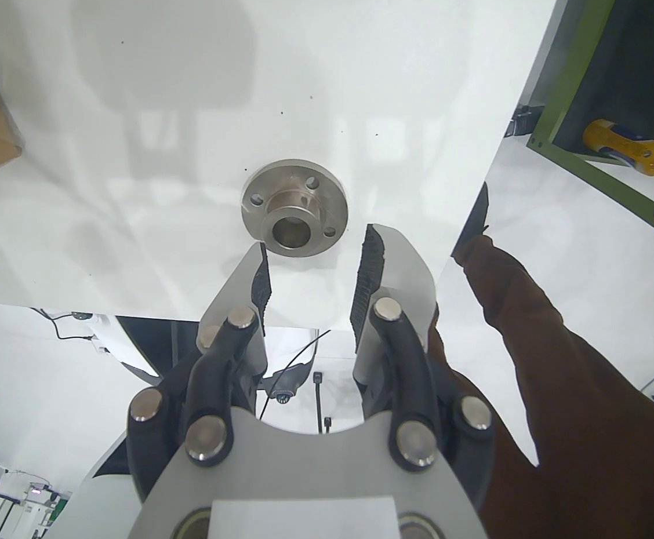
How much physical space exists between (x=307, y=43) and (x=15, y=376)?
231.3 centimetres

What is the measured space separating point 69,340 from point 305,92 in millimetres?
1741

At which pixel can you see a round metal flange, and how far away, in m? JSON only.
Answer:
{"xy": [293, 214], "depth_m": 0.129}

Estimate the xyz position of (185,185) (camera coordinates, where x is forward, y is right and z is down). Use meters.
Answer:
(0.140, -0.074, -0.043)

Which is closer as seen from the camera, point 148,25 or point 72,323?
point 148,25

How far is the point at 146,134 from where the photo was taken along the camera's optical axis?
0.12 m

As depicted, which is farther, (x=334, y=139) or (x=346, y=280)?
(x=346, y=280)

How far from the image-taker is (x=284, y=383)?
0.81 m

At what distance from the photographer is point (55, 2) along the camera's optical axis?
8.5 centimetres

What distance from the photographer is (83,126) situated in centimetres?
11.8

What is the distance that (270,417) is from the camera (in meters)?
1.54

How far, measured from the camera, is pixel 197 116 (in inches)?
4.62

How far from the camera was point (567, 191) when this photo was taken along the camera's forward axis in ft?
2.65

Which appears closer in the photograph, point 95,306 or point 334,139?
point 334,139

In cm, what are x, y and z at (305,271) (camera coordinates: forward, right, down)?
(17.9, -1.5, 0.2)

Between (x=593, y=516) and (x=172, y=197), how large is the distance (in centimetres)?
52.6

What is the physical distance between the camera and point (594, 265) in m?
1.00

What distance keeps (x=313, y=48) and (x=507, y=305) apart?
663mm
